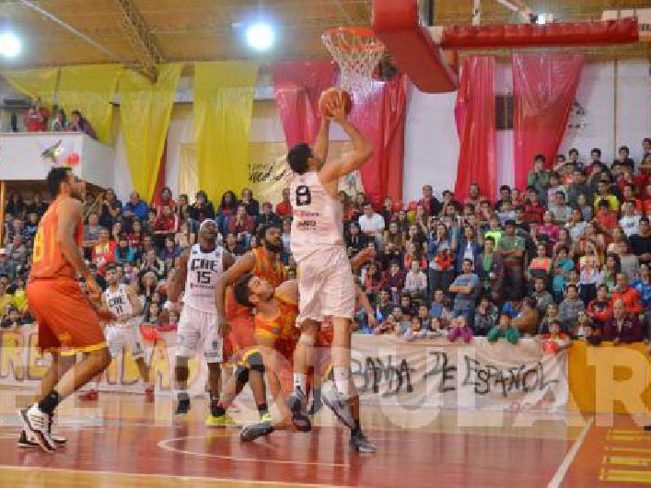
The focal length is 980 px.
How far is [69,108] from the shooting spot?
1029 inches

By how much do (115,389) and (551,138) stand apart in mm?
11442

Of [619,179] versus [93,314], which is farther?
[619,179]

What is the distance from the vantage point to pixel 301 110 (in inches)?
958

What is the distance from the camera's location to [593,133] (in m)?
22.8

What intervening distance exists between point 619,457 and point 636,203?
11.1m

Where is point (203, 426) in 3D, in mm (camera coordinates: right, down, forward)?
(-1210, 1806, 9659)

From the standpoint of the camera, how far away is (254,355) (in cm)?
881

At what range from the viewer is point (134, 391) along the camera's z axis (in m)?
17.3

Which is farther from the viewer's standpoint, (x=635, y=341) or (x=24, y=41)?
(x=24, y=41)

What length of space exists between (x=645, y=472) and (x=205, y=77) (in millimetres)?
20034

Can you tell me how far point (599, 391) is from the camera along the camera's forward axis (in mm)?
14865

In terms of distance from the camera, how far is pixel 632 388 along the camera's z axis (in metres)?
14.6

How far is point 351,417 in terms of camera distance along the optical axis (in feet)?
24.4

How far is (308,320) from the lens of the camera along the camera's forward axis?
26.0 feet

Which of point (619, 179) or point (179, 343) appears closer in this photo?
point (179, 343)

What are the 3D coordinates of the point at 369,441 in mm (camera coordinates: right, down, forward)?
(368, 1642, 8124)

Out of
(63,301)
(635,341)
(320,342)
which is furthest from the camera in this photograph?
(635,341)

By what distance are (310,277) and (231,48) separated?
1806 cm

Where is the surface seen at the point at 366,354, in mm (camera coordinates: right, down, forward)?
(659, 1789, 15889)

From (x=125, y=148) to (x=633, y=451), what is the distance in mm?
19958

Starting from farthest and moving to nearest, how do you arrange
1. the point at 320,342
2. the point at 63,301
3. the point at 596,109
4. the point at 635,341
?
the point at 596,109
the point at 635,341
the point at 320,342
the point at 63,301

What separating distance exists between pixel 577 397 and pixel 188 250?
7061 mm
